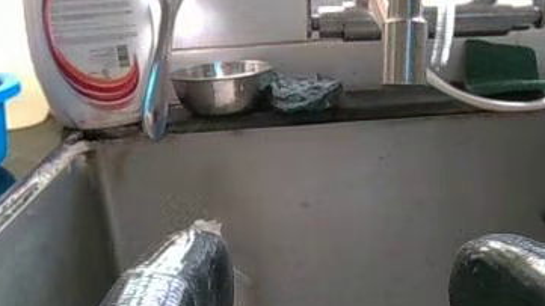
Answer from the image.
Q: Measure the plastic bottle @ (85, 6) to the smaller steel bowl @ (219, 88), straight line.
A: 113 millimetres.
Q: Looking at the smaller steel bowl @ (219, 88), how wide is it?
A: 72 millimetres.
